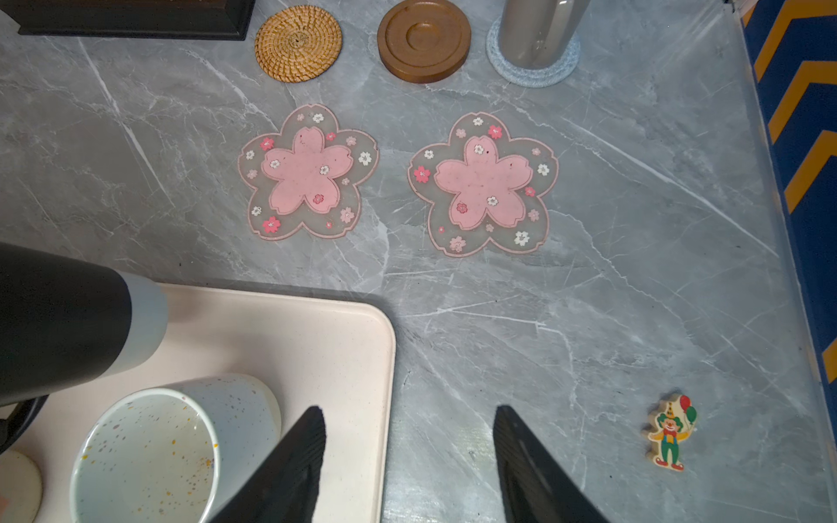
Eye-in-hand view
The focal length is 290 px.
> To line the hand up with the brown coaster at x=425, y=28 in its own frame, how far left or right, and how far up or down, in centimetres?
2.5 centimetres to the right, 15.4 centimetres up
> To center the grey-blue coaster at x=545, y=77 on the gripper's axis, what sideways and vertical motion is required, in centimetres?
15.6 centimetres to the right, 10.4 centimetres up
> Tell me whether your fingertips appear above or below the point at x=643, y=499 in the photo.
above
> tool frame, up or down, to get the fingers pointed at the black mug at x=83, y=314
down
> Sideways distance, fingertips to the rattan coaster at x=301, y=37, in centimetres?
12.6 centimetres to the left
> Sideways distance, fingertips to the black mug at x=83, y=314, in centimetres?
19.3 centimetres to the left
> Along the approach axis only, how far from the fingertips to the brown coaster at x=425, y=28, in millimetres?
364 millimetres
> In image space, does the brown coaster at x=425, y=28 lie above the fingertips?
yes
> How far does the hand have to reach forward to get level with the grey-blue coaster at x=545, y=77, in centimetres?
31.1 centimetres
